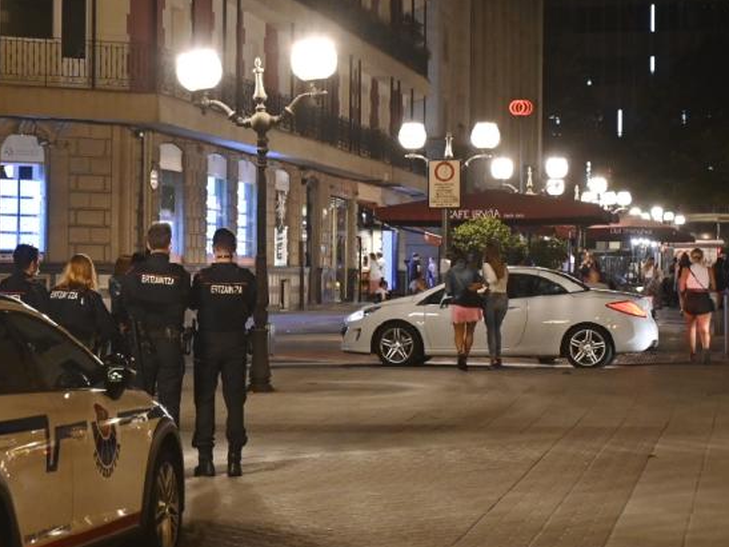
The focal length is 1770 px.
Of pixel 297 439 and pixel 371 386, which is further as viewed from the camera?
pixel 371 386

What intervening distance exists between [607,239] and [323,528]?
51092 millimetres

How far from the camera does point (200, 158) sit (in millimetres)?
38525

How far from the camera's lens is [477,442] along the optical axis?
50.1ft

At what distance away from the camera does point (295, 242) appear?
154 ft

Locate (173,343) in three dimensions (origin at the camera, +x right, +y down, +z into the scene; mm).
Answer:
(-1370, 503, 12732)

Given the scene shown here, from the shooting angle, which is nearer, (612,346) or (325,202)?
(612,346)

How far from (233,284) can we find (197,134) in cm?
2433

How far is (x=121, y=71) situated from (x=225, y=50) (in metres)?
5.56

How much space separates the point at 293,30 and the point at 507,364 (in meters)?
19.9

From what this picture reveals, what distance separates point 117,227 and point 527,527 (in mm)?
24265

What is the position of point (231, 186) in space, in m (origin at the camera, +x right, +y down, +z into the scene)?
(-3.09, -2.03, 41.12)

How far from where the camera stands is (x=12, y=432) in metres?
7.34

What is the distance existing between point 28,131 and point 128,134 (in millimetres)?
1969

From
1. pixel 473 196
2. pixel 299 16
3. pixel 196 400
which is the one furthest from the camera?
pixel 299 16

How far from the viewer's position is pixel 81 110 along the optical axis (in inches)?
1325

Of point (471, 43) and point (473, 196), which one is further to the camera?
point (471, 43)

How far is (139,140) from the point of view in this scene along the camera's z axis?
34804 mm

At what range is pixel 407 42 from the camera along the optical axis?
187 feet

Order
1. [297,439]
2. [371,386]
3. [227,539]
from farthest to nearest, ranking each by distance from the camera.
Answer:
1. [371,386]
2. [297,439]
3. [227,539]

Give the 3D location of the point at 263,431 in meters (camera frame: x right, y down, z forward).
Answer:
(-0.92, 1.44, 16.15)

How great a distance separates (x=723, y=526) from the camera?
34.9 feet

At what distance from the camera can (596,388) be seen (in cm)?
2115
